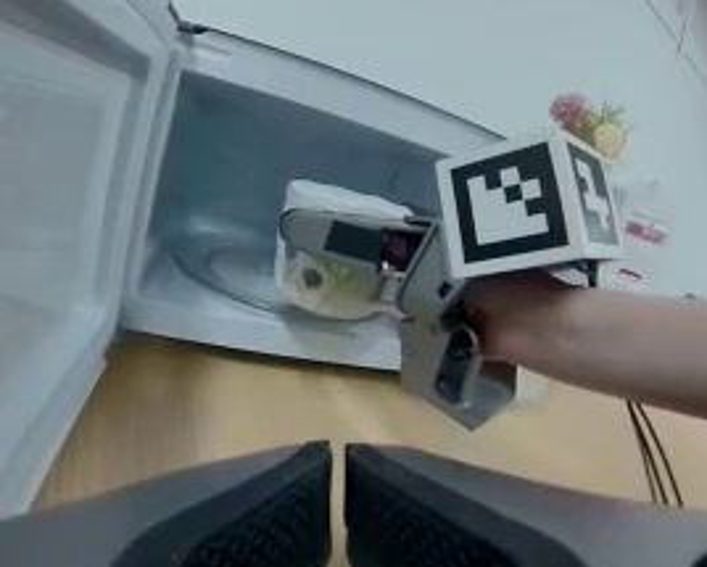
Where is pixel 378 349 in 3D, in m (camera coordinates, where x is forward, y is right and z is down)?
(0.381, 0.024, 0.064)

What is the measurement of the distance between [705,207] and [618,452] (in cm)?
311.7

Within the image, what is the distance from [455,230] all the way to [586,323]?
8.4 cm

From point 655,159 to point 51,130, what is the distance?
8.389ft

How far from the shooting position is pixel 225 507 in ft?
0.242

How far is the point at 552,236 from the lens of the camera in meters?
0.168

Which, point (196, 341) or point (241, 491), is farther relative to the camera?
point (196, 341)

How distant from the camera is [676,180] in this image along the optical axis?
2.032m

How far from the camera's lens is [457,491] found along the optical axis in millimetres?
82

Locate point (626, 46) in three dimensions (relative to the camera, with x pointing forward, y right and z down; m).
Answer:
(1.449, 1.277, -1.065)

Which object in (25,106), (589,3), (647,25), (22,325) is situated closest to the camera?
(25,106)

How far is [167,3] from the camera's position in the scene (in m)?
0.180

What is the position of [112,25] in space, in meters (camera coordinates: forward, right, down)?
(0.125, -0.098, -0.103)

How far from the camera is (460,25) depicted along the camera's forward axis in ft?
3.503

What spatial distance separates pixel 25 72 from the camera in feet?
0.308

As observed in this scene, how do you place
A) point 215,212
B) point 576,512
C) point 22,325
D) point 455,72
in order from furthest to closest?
point 455,72 > point 215,212 > point 22,325 > point 576,512

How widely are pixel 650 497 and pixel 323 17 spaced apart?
3.684 feet

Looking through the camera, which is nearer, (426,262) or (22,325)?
(22,325)

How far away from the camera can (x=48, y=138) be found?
12.8 cm

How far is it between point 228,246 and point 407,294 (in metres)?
0.336

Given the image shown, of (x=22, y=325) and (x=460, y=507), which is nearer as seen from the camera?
(x=460, y=507)

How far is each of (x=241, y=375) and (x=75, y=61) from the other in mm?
266

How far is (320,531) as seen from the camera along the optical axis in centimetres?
9.9
